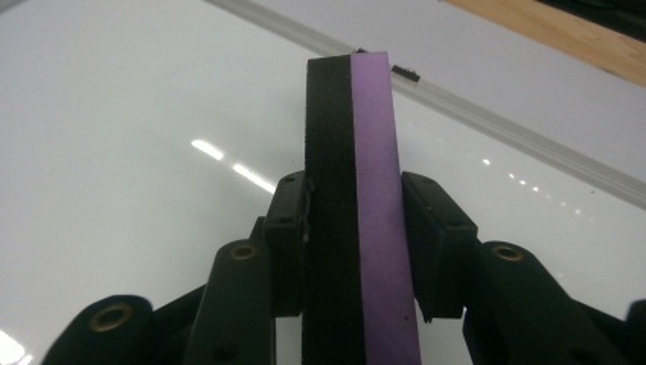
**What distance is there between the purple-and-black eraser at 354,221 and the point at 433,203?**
22 millimeters

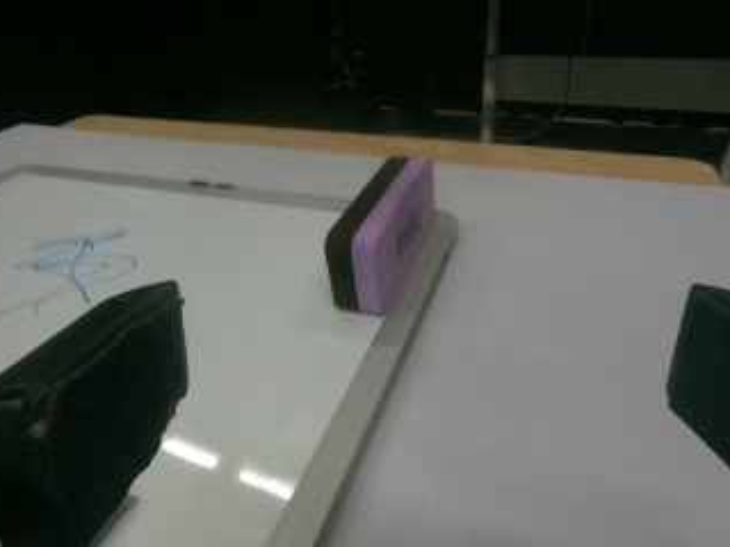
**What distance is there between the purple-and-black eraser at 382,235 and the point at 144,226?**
219 millimeters

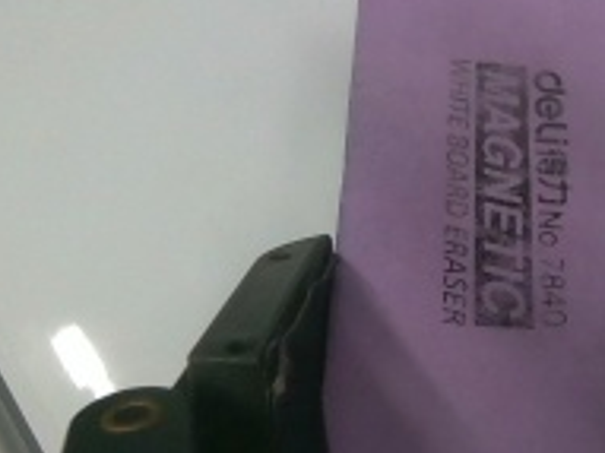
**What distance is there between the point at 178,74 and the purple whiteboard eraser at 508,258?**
112 millimeters

